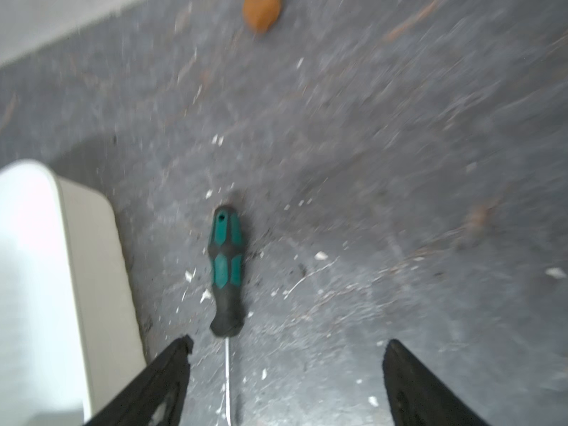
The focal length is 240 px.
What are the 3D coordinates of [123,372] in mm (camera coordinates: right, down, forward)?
(-128, 119, 197)

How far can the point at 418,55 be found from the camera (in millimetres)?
210

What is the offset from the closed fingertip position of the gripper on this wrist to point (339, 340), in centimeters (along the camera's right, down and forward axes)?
(4.0, 4.4, 9.3)

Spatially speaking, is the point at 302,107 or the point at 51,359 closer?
the point at 302,107

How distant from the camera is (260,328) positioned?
8.14 inches

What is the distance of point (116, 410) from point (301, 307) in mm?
152

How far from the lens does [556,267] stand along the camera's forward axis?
6.30 inches

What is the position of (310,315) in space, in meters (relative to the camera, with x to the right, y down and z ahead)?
(0.022, 0.079, 0.197)

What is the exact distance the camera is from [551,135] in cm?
17.4

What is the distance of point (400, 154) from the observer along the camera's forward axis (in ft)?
0.657

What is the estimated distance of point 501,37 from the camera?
195mm

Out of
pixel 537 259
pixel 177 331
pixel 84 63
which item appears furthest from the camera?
pixel 84 63

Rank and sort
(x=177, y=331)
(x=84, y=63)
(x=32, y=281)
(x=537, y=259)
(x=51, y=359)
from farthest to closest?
(x=84, y=63)
(x=32, y=281)
(x=51, y=359)
(x=177, y=331)
(x=537, y=259)

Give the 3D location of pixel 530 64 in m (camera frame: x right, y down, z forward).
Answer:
(0.202, -0.113, 0.186)

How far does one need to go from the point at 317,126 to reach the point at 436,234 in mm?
134

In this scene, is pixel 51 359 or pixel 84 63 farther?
pixel 84 63

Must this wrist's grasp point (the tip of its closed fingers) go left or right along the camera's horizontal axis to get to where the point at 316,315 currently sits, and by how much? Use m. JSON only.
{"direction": "right", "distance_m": 0.022}

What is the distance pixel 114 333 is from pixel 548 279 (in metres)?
0.332

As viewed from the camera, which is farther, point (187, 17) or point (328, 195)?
point (187, 17)

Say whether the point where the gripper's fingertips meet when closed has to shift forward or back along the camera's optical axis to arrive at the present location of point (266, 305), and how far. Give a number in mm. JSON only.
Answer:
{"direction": "forward", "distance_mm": 114}

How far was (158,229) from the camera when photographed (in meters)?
0.249

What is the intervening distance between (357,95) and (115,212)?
0.898ft

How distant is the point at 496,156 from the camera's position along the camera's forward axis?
0.181 meters

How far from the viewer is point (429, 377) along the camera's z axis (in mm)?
69

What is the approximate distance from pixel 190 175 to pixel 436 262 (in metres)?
0.236

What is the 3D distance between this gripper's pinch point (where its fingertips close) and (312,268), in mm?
111

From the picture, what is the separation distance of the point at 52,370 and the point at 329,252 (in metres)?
0.300
